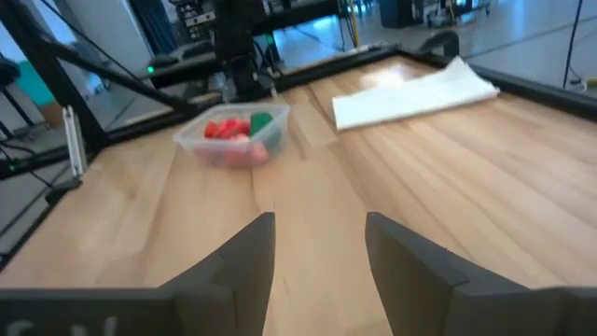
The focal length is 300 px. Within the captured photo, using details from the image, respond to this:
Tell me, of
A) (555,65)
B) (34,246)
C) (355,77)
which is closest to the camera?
(34,246)

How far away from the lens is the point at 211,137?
1.573 ft

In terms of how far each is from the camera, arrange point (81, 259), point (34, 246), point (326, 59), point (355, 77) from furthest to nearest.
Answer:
point (326, 59) > point (355, 77) > point (34, 246) > point (81, 259)

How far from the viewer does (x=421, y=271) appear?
6.9cm

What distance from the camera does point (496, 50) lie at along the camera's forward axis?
9.226 ft

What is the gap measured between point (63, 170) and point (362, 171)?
61.7 cm

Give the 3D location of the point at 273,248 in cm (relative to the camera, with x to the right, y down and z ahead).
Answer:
(-0.7, 2.5, 9.7)

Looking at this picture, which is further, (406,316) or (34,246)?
(34,246)

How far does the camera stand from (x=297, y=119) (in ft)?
1.78

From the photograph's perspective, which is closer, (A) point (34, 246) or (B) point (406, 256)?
(B) point (406, 256)

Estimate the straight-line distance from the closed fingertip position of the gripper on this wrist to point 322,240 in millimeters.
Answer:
185

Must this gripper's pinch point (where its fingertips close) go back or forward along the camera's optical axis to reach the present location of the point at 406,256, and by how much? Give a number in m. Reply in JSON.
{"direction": "back", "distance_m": 0.034}

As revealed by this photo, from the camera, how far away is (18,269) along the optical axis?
1.230ft

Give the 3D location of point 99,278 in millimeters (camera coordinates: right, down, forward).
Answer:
(-211, 117, 321)

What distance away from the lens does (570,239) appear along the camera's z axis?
0.735ft

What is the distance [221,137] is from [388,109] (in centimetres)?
25.8

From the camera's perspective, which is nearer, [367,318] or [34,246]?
[367,318]

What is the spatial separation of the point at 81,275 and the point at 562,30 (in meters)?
3.96

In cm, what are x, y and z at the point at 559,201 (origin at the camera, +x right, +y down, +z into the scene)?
(22.5, 2.7, 25.5)

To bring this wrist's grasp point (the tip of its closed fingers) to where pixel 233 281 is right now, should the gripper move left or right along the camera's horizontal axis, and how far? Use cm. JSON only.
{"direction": "left", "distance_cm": 2.3}

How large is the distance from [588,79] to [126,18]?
570.4cm

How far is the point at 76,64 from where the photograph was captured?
60.5 cm

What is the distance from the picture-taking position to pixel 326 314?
22.5cm

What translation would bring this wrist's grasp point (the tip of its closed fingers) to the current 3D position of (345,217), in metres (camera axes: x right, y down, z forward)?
(0.040, 0.030, 0.195)

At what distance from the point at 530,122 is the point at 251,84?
0.52 meters

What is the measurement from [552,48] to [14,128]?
232.79 inches

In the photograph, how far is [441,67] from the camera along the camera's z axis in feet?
1.85
